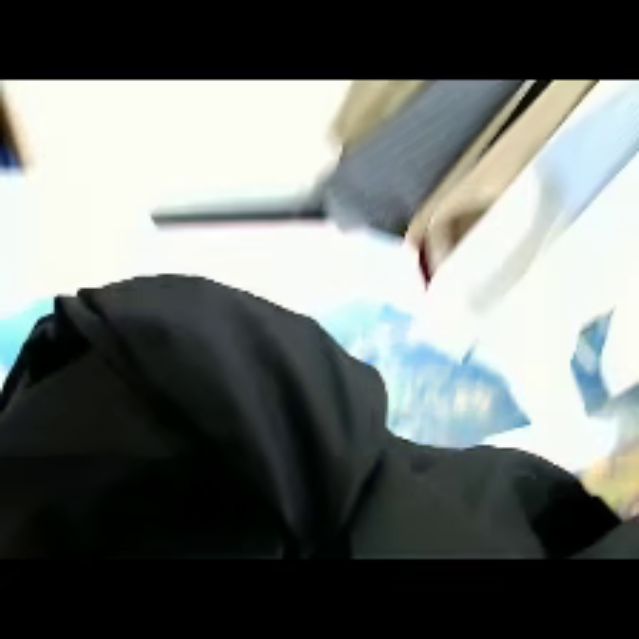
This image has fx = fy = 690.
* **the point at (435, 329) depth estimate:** 99.8 cm
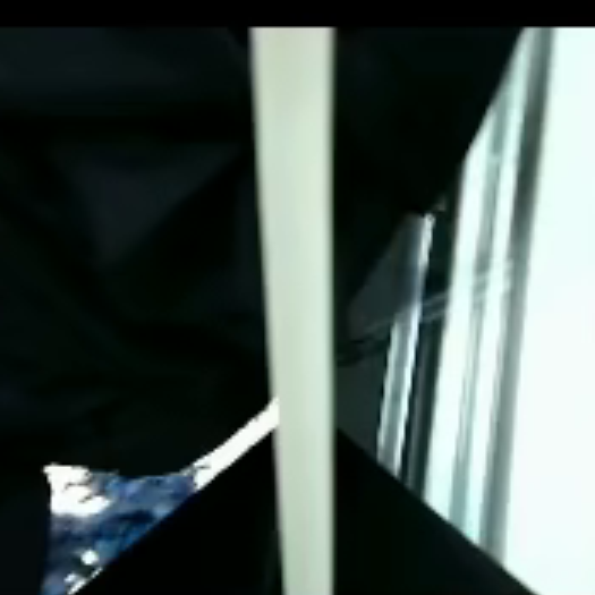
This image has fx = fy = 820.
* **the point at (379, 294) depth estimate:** 42.6 cm
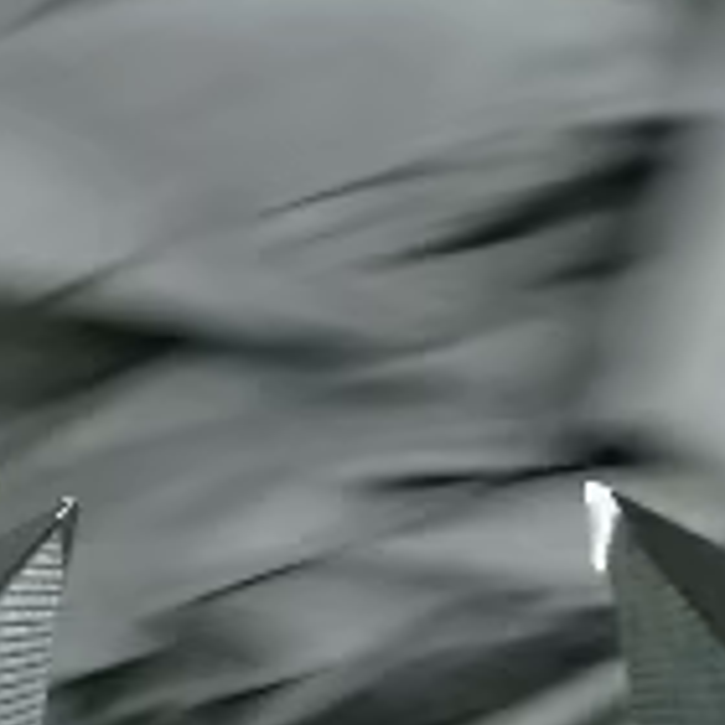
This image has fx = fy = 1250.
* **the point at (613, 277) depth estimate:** 33.9 cm
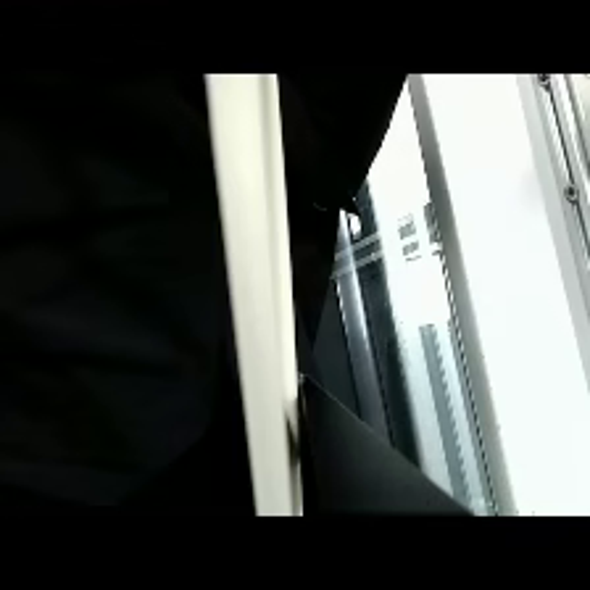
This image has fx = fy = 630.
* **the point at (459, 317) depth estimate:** 32.9 cm
